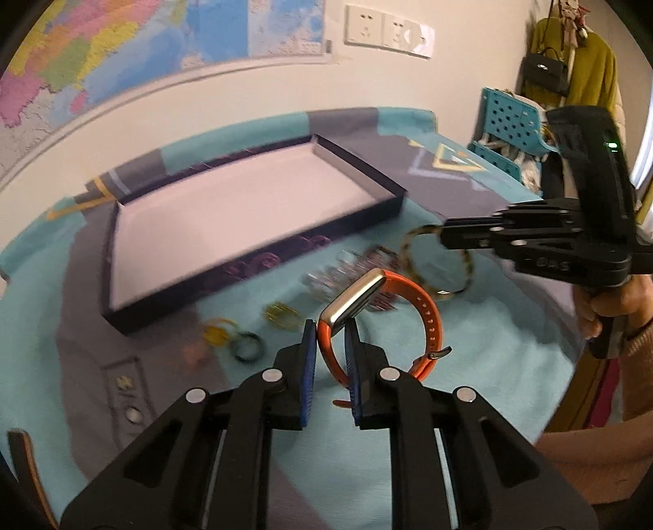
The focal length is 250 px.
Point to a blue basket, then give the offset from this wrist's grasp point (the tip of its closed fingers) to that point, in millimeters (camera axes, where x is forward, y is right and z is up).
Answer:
[510, 122], offset (433, 601, 498)

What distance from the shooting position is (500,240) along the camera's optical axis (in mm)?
139

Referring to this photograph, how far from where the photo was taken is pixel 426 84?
476 mm

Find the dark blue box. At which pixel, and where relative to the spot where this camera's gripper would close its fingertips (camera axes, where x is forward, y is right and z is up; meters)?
(254, 265), offset (0.057, -0.057, 0.033)

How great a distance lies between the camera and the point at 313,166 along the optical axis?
32.6cm

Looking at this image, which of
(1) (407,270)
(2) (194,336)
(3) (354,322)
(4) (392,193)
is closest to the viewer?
(3) (354,322)

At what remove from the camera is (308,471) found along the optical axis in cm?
10.6

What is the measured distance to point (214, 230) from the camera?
0.23m

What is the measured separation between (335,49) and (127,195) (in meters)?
0.41

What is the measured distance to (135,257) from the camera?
20.1 centimetres

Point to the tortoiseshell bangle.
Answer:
(411, 245)

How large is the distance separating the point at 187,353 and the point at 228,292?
0.06 metres

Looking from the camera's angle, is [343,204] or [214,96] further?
[214,96]

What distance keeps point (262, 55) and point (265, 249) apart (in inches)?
13.28

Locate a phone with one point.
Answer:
(24, 468)

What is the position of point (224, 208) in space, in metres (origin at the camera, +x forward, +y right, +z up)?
(0.255, -0.114, 0.060)

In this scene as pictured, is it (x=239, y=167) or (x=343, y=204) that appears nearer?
(x=343, y=204)

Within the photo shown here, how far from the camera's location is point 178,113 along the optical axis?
0.28 metres

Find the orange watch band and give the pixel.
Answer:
(424, 309)

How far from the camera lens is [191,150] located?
12.37 inches

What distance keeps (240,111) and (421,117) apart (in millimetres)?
430

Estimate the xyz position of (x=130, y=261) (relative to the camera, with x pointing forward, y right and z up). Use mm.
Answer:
(197, -201, 1)
